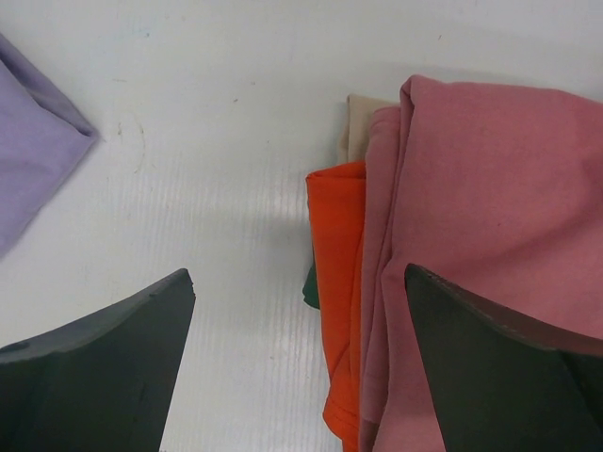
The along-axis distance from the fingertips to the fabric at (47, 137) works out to 4.7 in.
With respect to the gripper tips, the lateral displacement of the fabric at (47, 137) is 6.6 in to the left.
